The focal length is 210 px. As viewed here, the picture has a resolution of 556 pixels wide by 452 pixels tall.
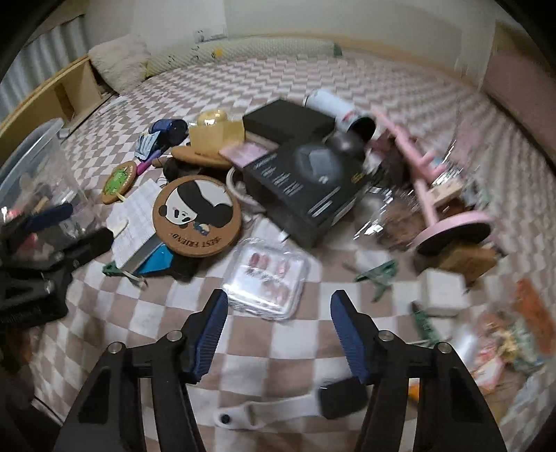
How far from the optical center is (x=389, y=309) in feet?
0.607

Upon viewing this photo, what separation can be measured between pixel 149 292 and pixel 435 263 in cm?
31.5

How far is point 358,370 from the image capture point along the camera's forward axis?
0.218 feet

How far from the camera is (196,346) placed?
7.0 cm

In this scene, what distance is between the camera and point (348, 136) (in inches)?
9.93

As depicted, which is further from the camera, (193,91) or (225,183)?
(193,91)

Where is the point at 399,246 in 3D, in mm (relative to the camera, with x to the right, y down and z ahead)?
(138, 9, 221)

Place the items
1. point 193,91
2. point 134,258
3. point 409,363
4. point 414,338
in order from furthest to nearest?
point 193,91
point 134,258
point 414,338
point 409,363

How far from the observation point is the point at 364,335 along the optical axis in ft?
0.248

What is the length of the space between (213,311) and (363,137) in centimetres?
34.3

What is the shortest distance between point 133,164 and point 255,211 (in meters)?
0.274

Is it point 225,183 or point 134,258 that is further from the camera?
point 225,183

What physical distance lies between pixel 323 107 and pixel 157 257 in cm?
33.2

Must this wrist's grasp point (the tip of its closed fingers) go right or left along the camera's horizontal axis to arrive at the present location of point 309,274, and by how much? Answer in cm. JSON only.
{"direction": "right", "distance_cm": 2.9}

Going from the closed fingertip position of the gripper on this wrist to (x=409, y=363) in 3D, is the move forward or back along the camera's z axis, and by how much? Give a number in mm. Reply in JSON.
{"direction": "back", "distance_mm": 70}

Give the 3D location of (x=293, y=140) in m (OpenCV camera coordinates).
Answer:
(0.015, -0.113, 0.230)

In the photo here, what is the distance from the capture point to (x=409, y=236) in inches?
8.51

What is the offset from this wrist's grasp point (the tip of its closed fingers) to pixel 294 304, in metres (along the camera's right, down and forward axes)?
(0.012, 0.024, 0.064)

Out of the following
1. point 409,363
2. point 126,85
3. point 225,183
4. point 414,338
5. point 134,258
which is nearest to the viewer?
point 409,363

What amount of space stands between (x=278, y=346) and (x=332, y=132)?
0.979 feet

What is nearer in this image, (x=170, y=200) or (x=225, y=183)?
(x=170, y=200)

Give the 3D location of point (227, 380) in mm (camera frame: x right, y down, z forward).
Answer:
(-46, 125, 155)

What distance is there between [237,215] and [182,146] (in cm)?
13.9

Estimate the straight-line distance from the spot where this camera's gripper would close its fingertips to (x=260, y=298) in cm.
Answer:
7.3

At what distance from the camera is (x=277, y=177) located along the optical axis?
7.91 inches

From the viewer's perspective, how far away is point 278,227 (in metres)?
0.241

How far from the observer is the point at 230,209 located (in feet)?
0.755
